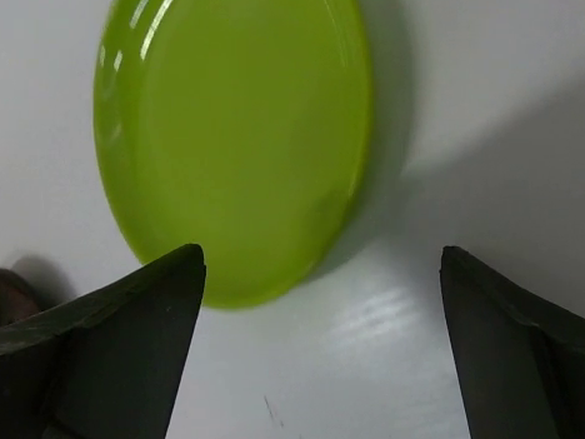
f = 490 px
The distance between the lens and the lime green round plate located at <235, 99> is 190 millimetres.
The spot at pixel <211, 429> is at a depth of 229 millimetres.
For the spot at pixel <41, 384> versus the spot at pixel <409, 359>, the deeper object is the spot at pixel <409, 359>.
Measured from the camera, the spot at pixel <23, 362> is 72 millimetres away.
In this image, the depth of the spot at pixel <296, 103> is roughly 170 millimetres.
